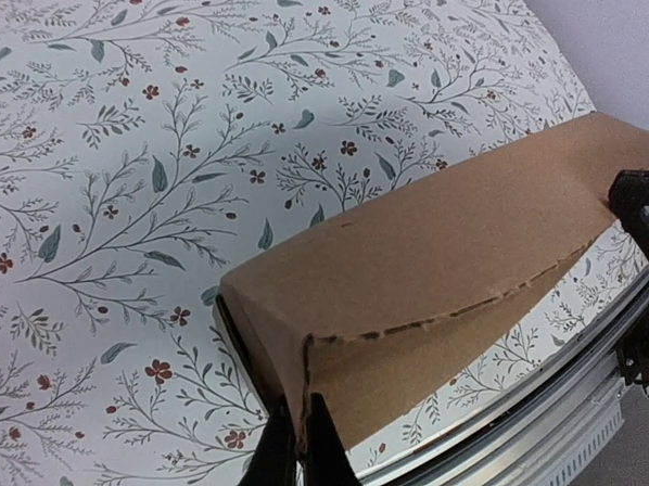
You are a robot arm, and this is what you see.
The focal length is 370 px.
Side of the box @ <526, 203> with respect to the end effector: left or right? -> right
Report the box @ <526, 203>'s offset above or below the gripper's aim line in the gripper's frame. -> up by 4.3 cm
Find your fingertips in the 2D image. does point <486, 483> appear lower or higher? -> lower
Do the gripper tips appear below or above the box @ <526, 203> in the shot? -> below
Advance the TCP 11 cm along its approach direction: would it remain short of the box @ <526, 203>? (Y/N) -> N
